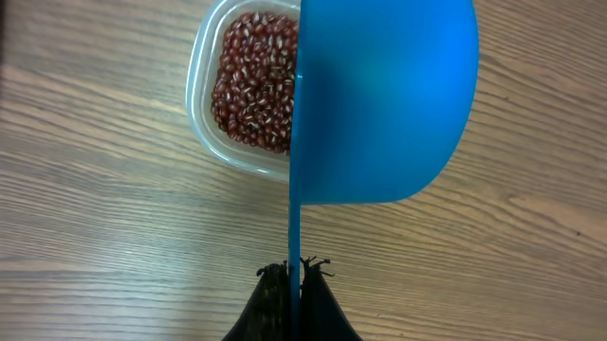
Q: Taking 6 inches as the threshold, is the spot at x=526, y=46 beyond it from the camera? (yes/no)
A: Yes.
Q: Under 4 inches from the camera, the spot at x=176, y=143? (yes/no)
A: No.
Q: Assess if the spot at x=360, y=296 is at a larger distance from the camera than the spot at x=316, y=324. (yes/no)
A: Yes.
Q: closer to camera: the spot at x=425, y=323 or the spot at x=77, y=141?
A: The spot at x=77, y=141.
Q: Where along the depth axis is the spot at x=218, y=171, counting from the camera?
A: About 10.8 inches.
Q: Say how far the spot at x=425, y=323 is from the spot at x=360, y=296.
A: About 3.6 inches.
